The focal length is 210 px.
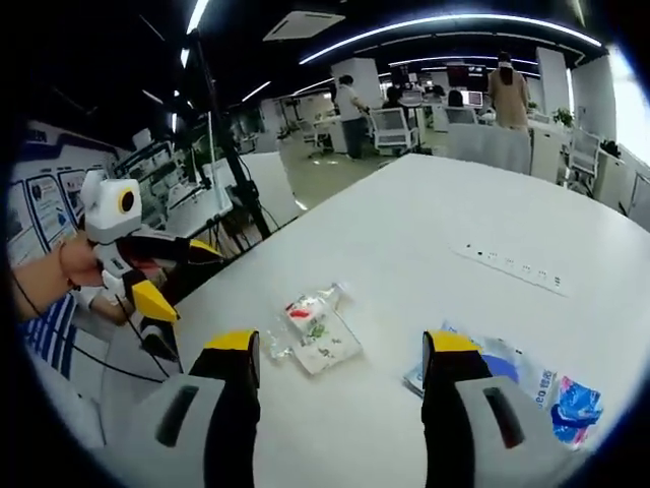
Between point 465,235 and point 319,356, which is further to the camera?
point 465,235

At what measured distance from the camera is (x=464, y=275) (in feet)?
1.14

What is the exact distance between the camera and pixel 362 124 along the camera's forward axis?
3259 mm

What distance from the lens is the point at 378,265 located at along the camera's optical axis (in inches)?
16.83

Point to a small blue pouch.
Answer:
(577,403)

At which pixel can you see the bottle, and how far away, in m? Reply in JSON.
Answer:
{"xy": [305, 311], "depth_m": 0.306}

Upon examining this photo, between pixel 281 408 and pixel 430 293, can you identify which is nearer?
pixel 281 408

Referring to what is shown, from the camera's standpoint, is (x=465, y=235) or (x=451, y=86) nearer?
(x=465, y=235)

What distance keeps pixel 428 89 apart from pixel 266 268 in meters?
5.37

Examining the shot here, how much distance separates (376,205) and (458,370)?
1.935 feet

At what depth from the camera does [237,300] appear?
16.86 inches

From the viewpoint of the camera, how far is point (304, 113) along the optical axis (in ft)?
15.69

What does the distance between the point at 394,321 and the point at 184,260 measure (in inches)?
12.54

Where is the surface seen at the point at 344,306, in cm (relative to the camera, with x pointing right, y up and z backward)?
(1.5, -12.3, -36.4)

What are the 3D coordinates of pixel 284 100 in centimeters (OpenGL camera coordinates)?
(-133.1, 352.3, -460.7)

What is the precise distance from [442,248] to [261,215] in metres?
0.57

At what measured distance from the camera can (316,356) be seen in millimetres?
247

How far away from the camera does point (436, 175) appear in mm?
728

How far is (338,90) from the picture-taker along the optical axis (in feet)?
10.10
